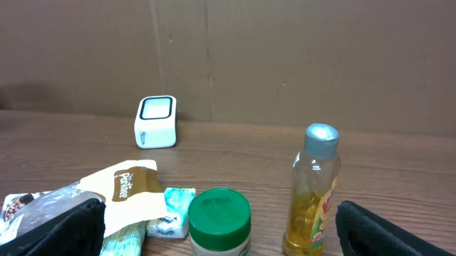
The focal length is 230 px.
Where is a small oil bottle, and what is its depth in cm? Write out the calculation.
Location: (317, 162)
Opposite edges: (291, 187), (332, 193)
Size in the image = √((332 − 291)² + (193 − 187)²) = 41 px
Physical size ≈ 4.0 cm
Distance = focal length × physical size ÷ size in the image = 230 × 4.0 ÷ 41 = 22.4 cm
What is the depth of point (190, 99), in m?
0.648
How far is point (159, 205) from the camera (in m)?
0.283
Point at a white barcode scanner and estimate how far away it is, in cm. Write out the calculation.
Location: (155, 121)
Opposite edges: (135, 121), (176, 121)
Size in the image = 176 − 135 = 41 px
Physical size ≈ 9.1 cm
Distance = focal length × physical size ÷ size in the image = 230 × 9.1 ÷ 41 = 51.0 cm
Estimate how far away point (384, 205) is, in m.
0.348
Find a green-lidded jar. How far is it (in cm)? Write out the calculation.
Location: (219, 209)
Opposite edges: (189, 222), (250, 222)
Size in the image = 250 − 189 = 61 px
Physical size ≈ 5.9 cm
Distance = focal length × physical size ÷ size in the image = 230 × 5.9 ÷ 61 = 22.2 cm
